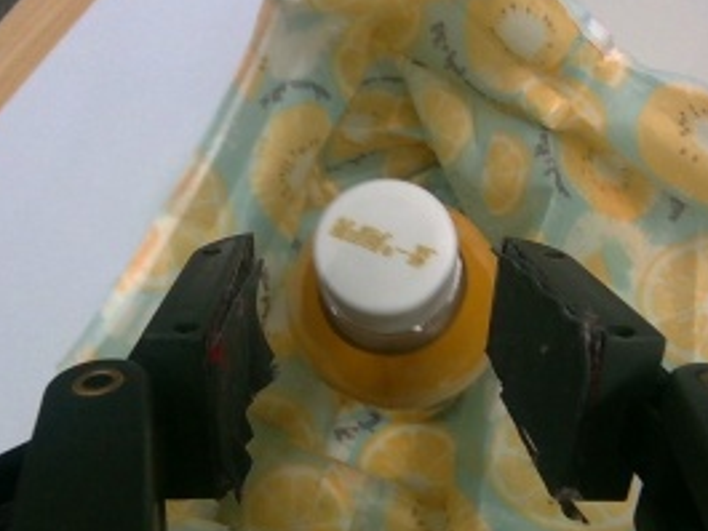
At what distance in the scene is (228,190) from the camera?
0.20m

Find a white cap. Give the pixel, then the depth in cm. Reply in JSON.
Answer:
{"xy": [391, 257], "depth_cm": 11.7}

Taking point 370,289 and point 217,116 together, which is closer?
point 370,289

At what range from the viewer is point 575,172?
0.712 ft

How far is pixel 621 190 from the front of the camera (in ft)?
0.74

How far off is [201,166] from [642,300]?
6.39 inches

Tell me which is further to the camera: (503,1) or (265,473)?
(265,473)

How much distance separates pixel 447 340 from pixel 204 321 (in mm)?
77

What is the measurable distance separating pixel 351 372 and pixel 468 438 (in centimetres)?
8.3

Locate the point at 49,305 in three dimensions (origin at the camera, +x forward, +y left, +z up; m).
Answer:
(0.304, 0.165, -0.022)

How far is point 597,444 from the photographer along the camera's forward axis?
79 millimetres

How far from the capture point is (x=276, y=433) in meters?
0.25

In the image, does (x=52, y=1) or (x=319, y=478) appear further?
(x=52, y=1)

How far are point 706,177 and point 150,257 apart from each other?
18.6cm

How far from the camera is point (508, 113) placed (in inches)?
8.86

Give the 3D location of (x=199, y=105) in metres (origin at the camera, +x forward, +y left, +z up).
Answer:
(0.329, 0.090, 0.092)

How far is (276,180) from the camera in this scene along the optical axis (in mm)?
204

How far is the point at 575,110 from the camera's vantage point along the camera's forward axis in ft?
0.69
